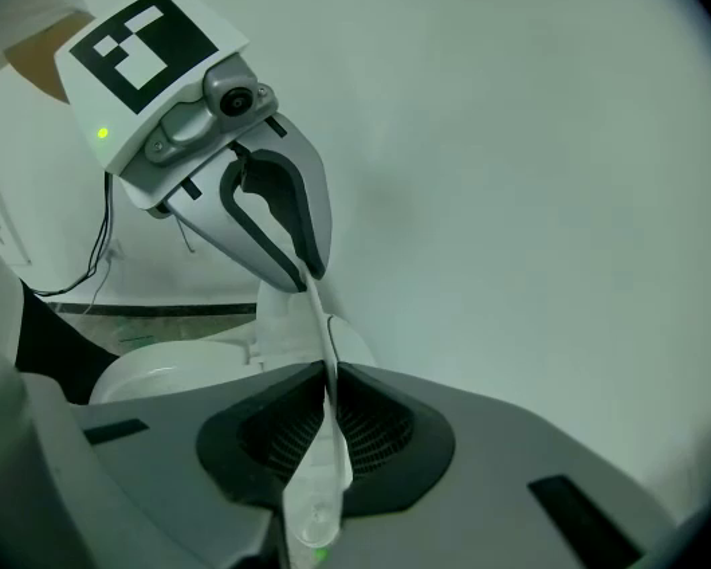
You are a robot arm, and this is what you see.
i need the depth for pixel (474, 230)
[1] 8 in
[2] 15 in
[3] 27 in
2
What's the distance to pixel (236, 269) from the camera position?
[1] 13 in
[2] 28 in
2
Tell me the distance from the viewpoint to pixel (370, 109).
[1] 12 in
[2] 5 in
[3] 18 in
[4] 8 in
3
